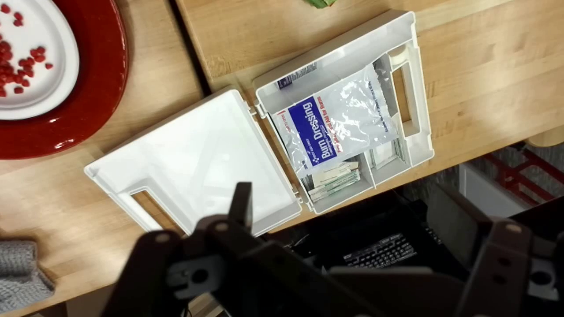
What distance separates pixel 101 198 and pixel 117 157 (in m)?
0.08

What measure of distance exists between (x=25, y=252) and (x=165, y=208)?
0.18m

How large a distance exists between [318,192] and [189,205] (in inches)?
7.65

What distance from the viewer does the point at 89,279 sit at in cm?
50.0

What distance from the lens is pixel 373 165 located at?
1.683ft

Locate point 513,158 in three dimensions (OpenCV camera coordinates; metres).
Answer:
(1.420, 0.003, 1.981)

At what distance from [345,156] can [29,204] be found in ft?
1.35

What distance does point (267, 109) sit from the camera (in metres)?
0.40

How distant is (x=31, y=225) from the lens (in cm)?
42.6

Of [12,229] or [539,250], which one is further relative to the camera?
[12,229]

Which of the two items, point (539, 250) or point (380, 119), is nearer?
point (539, 250)

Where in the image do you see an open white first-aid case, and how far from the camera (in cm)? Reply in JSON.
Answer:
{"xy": [330, 52], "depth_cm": 38.1}

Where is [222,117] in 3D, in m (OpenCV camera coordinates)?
(-0.077, -0.053, 0.414)

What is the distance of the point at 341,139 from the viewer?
1.420 ft

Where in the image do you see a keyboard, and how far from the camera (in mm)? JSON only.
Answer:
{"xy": [383, 252], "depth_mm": 1068}

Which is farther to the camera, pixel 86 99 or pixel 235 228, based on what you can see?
pixel 86 99

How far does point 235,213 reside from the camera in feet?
0.41

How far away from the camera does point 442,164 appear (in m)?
0.56

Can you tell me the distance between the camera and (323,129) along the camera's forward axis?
424 millimetres

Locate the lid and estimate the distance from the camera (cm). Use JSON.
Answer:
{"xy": [198, 132], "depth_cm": 41.6}
